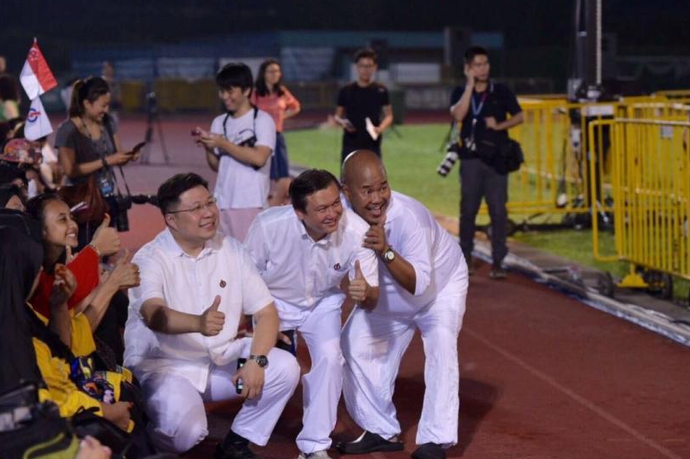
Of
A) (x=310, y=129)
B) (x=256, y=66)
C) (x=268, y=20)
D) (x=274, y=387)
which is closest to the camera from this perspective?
(x=274, y=387)

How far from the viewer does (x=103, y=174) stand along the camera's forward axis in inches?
351

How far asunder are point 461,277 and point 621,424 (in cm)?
124

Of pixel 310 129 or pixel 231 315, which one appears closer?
pixel 231 315

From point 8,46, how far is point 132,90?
13.1 metres

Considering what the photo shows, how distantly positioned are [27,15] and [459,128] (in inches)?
2090

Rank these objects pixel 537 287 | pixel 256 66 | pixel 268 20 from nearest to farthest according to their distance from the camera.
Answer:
1. pixel 537 287
2. pixel 256 66
3. pixel 268 20

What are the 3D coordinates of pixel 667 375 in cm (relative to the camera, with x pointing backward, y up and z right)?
(-792, -95, 209)

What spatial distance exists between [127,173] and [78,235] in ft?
45.5

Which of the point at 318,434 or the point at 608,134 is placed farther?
the point at 608,134

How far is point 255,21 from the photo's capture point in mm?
63050

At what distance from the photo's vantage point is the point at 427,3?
62994 millimetres

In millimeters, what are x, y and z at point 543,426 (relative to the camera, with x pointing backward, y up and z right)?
(-6873, -1105, 1117)

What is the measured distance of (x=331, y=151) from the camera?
84.2 ft

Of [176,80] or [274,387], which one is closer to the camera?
[274,387]

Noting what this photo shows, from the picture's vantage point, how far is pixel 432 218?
6.64 metres

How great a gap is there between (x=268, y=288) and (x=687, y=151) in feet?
14.6

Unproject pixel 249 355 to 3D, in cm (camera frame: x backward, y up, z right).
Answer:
(-593, -61, -46)

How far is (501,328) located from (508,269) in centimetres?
259

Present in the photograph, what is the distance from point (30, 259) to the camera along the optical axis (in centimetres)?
446

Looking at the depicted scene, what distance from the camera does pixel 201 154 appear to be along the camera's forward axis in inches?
1031

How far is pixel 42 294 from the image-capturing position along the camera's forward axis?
217 inches

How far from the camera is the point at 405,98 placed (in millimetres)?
44419
